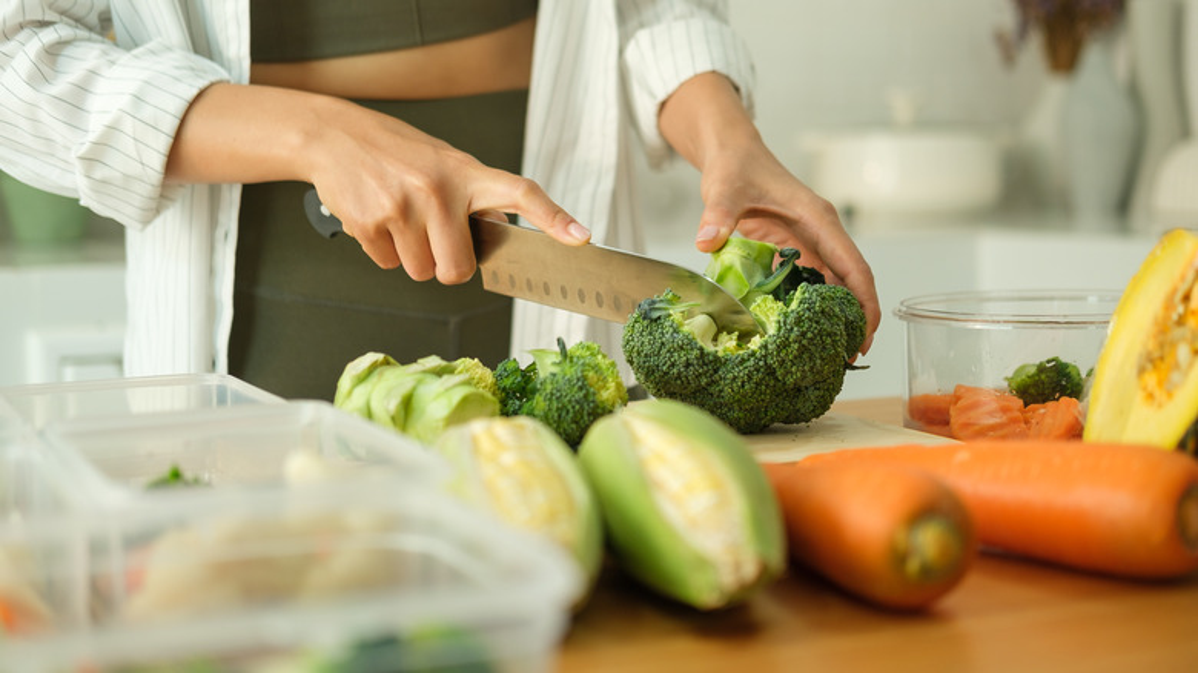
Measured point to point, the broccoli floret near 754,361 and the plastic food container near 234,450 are 34.1 centimeters apart.
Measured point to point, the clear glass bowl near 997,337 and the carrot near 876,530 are 30.3 centimeters apart.
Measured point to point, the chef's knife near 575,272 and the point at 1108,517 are 41.3 centimeters apart.
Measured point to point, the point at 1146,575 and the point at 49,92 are 75.6 centimeters apart.
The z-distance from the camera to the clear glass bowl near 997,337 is 106.7 centimeters.
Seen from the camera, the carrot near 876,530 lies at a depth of 79.8 centimeters.
